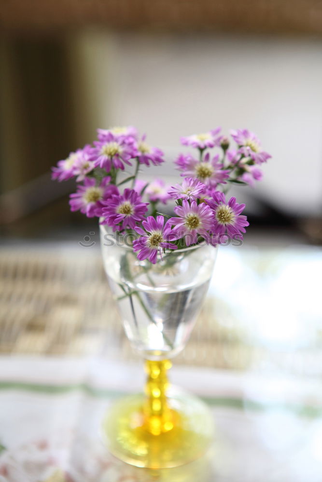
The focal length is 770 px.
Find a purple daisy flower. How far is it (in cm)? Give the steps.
Pixel: (206, 170)
Endpoints: (177, 164), (229, 176)
Size in pixels = √((229 - 177)² + (176 - 164)²) = 53 px
Real size ≈ 2.5 cm
Depth = focal length · real size / size in pixels = 770 · 2.5 / 53 = 36.3 cm
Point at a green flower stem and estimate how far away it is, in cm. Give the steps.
Pixel: (153, 320)
Endpoints: (135, 293), (173, 349)
Size in pixels = √((173 - 135)² + (349 - 293)²) = 68 px
Real size ≈ 3.5 cm
Depth = focal length · real size / size in pixels = 770 · 3.5 / 68 = 39.6 cm
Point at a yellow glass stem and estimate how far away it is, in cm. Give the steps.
Pixel: (158, 397)
Endpoints: (156, 361), (159, 434)
Size in pixels = √((159 - 156)² + (434 - 361)²) = 73 px
Real size ≈ 4.1 cm
Depth = focal length · real size / size in pixels = 770 · 4.1 / 73 = 43.2 cm
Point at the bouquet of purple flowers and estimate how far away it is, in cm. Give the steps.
Pixel: (185, 196)
Endpoints: (54, 179), (260, 179)
Size in pixels = 260 - 54 = 206 px
Real size ≈ 9.8 cm
Depth = focal length · real size / size in pixels = 770 · 9.8 / 206 = 36.6 cm
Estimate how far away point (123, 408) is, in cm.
44.3
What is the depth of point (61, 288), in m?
0.547
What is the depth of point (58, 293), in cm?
54.1
